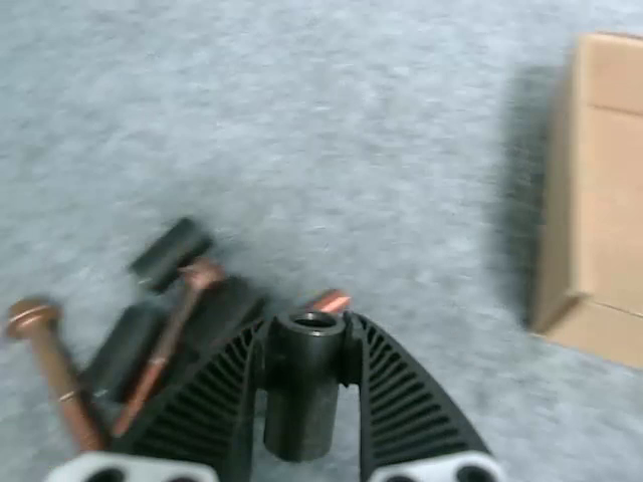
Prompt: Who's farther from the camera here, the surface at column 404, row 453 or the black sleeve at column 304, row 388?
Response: the black sleeve at column 304, row 388

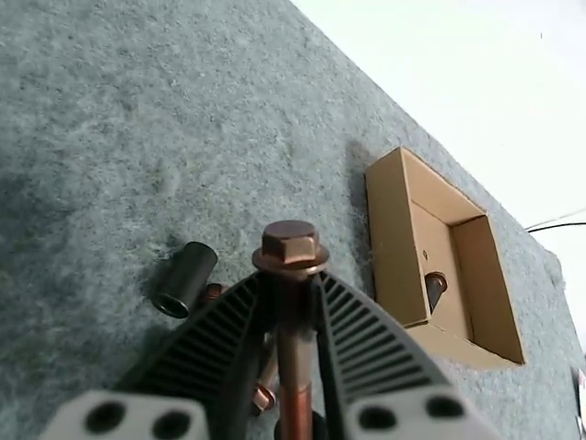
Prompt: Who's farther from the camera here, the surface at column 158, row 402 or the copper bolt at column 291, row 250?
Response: the copper bolt at column 291, row 250

